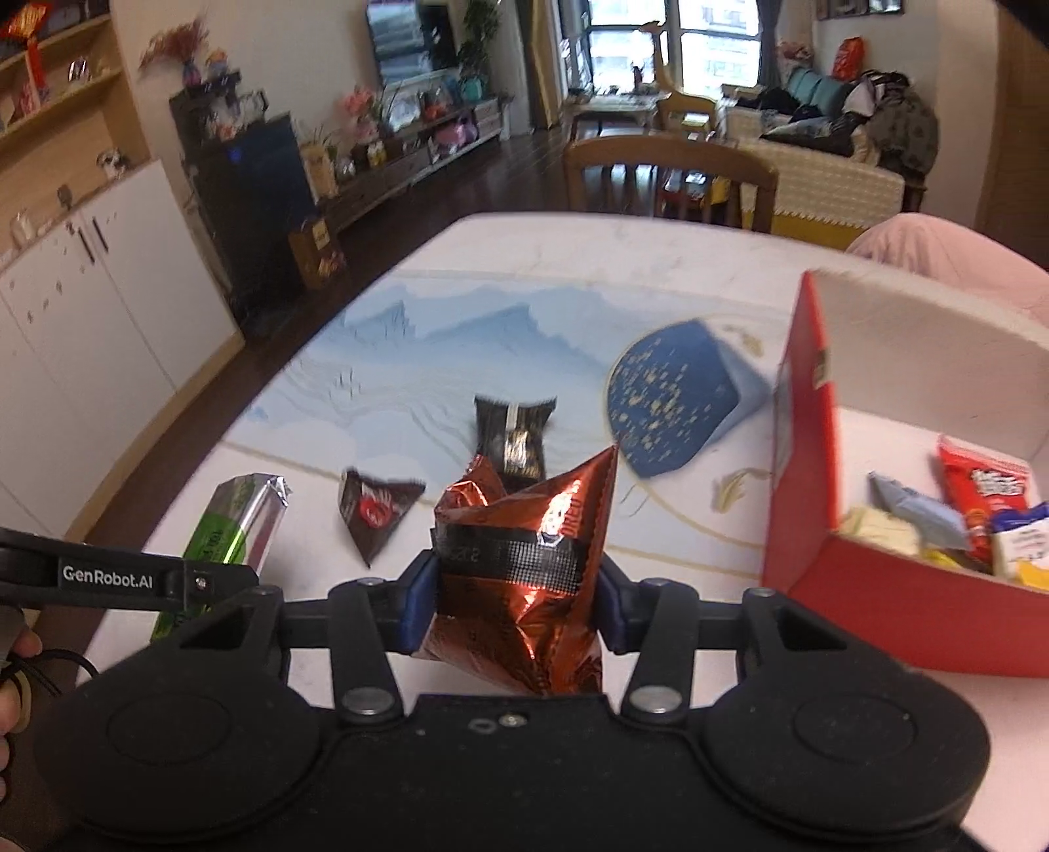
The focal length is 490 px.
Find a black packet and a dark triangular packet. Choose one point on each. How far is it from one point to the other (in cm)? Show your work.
Black packet: pixel (515, 440), depth ≈ 30.7 cm
Dark triangular packet: pixel (374, 512), depth ≈ 28.0 cm
Difference in the image plane ≈ 9.4 cm
Depth difference = 30.7 - 28.0 = 2.7 cm
Straight-line distance = √(difference in the image plane² + depth difference²) = √(9.4² + 2.7²) = 9.8 cm
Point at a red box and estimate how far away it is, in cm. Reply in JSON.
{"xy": [807, 499], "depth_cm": 18.9}
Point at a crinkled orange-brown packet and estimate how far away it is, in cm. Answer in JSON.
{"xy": [525, 571], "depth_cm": 11.6}
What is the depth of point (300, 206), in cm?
205.1
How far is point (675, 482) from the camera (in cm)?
30.1
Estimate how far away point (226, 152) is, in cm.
153.9
